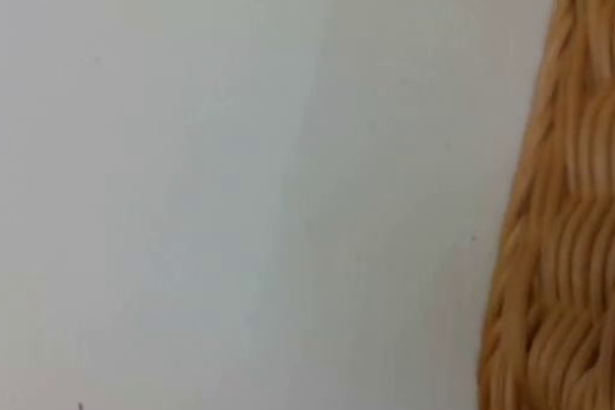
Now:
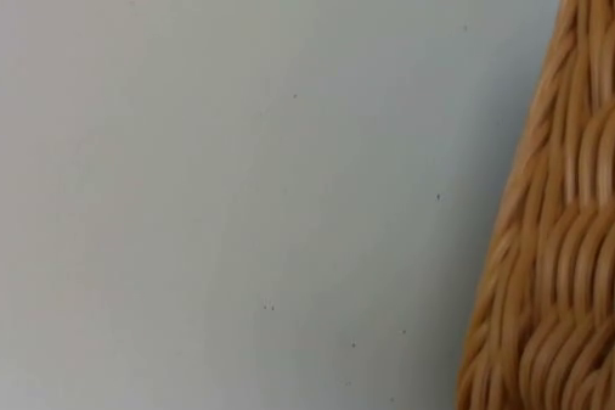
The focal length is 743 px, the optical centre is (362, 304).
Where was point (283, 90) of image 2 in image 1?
out of view
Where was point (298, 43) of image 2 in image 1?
out of view
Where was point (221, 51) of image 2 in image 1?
out of view
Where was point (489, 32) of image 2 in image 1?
out of view
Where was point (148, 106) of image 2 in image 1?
out of view
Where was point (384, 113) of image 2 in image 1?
out of view
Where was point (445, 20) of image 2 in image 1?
out of view
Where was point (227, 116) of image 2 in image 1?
out of view
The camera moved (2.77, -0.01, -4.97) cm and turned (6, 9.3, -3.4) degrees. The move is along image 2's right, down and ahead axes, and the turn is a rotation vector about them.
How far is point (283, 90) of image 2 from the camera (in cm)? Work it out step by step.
In image 1: out of view, so can't triangulate
Estimated depth: about 22.9 cm
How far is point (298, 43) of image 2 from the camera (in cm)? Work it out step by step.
In image 1: out of view, so can't triangulate
Estimated depth: about 23.3 cm
